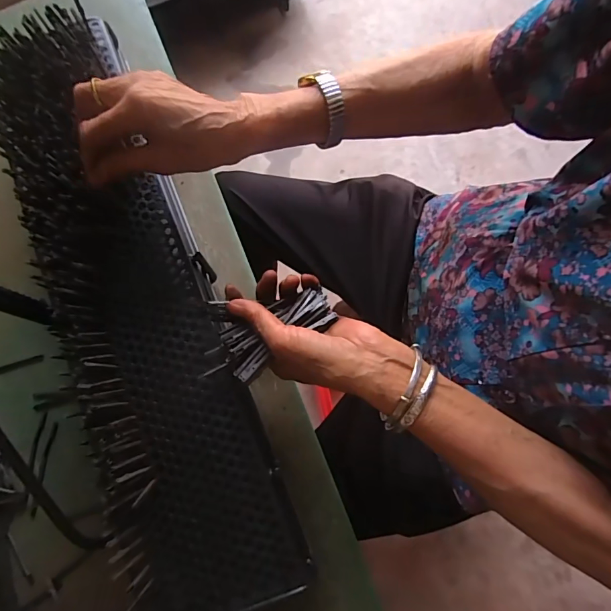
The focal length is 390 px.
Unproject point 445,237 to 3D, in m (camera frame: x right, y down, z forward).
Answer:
(0.149, -0.072, 0.441)

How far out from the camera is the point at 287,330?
0.980 feet

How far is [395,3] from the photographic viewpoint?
4.205 feet

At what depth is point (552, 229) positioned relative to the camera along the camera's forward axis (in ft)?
0.923

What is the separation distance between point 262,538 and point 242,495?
1.44 inches

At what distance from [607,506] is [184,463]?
0.313 meters

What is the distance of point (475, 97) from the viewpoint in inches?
14.53

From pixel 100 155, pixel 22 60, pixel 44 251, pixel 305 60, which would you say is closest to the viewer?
pixel 100 155

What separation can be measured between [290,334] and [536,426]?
0.203 metres

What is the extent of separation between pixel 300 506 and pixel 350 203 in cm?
37.2

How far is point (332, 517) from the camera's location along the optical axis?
0.390 metres

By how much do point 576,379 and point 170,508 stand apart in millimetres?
320

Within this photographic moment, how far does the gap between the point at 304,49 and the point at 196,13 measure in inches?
12.96

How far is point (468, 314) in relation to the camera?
363 mm

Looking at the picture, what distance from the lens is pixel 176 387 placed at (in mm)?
340

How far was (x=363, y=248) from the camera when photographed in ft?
1.693

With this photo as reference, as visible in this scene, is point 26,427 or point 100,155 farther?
point 26,427

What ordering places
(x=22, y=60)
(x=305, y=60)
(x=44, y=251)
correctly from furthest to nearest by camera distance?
(x=305, y=60)
(x=22, y=60)
(x=44, y=251)

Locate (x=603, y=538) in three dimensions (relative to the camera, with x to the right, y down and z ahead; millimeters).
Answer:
(189, 149, 256)

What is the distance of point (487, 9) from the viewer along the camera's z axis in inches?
52.14

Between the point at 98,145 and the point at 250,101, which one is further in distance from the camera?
the point at 250,101

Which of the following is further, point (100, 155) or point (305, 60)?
point (305, 60)

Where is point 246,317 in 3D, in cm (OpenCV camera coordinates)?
(-5.0, 1.1, 32.1)
